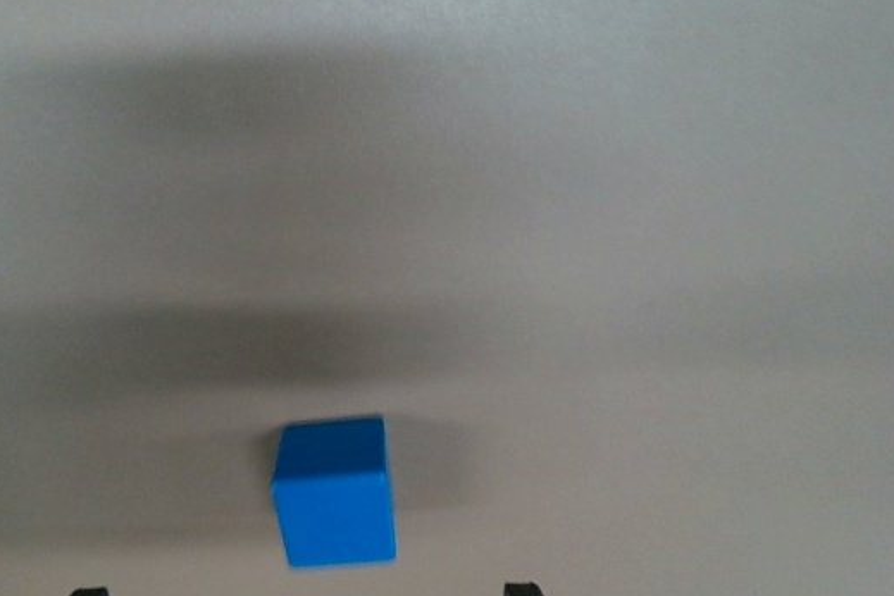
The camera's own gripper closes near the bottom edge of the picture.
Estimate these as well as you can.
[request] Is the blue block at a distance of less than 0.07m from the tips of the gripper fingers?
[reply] No.
